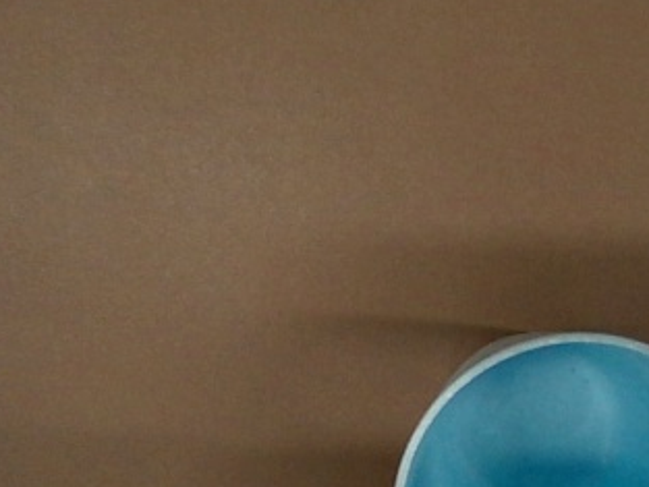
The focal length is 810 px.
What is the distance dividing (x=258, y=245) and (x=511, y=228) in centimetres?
7.7

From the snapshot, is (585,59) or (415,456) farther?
(585,59)

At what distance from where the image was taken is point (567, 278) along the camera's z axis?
0.775ft

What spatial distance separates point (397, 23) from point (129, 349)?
0.418 ft

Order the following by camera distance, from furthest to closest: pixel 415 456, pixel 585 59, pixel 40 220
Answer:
pixel 40 220, pixel 585 59, pixel 415 456

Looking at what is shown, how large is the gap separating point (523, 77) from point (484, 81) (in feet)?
0.039

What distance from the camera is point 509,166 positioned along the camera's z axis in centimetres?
23.8

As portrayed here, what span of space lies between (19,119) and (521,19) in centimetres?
15.4

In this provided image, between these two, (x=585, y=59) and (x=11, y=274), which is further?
(x=11, y=274)

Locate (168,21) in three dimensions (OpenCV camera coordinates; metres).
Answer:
(-0.046, -0.067, 0.252)

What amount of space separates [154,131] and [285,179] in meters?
0.042

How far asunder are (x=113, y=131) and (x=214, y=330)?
0.067 m

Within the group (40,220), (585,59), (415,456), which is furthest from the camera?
(40,220)

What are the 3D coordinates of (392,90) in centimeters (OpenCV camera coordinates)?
(2.1, -4.6, 24.3)

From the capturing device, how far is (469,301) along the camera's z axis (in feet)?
0.788

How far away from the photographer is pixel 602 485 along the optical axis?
229mm

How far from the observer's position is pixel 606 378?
22.9 centimetres

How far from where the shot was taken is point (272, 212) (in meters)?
0.248

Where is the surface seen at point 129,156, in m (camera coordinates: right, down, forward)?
(-0.058, -0.026, 0.254)

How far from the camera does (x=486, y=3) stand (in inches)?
9.42

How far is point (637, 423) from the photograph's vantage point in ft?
0.726

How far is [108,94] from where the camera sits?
0.835 ft
